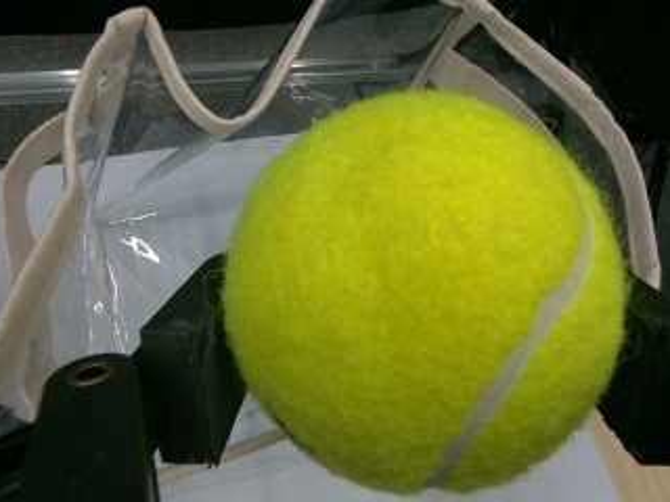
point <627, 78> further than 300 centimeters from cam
no

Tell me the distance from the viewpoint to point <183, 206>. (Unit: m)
0.379 meters

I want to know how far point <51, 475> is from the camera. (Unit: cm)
5.1 centimeters

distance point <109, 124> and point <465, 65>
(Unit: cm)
18.7 centimeters

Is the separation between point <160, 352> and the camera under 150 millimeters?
yes

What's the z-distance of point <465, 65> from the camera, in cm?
24.7 centimeters

